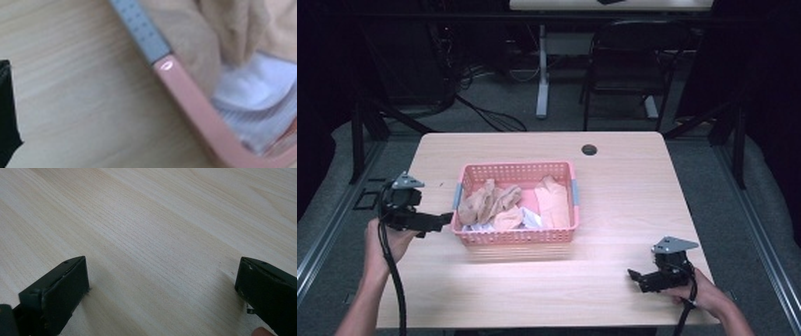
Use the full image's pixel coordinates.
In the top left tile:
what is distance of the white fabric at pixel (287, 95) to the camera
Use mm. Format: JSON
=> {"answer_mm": 229}
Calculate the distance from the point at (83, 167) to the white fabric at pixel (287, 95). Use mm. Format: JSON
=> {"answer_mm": 136}
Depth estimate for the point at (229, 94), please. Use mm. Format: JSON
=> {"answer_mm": 227}
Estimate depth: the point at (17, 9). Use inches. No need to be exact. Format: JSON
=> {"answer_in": 10}
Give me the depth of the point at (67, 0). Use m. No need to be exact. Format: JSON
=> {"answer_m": 0.27}
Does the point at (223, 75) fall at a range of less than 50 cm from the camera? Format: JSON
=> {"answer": true}
